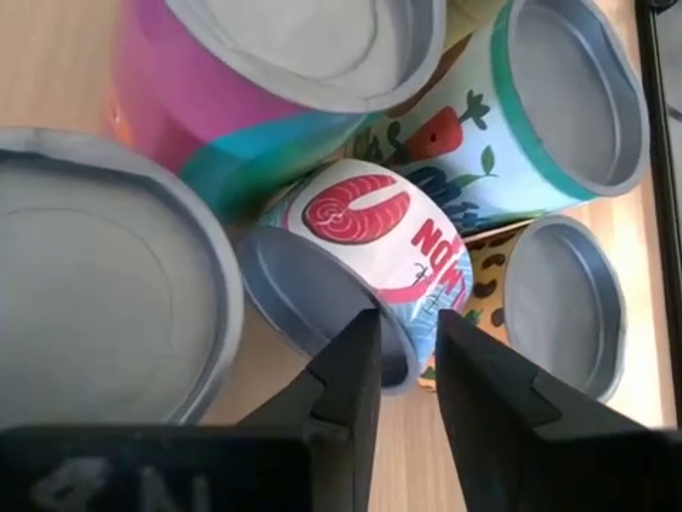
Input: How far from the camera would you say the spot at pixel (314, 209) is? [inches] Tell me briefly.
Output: Its depth is about 4.5 in.
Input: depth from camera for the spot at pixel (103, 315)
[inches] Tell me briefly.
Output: 3.4 in from the camera.
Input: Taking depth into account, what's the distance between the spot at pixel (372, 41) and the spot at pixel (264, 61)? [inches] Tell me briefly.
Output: Approximately 1.0 in.
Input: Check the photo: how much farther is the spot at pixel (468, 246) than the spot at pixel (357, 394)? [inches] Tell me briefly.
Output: 3.8 in.
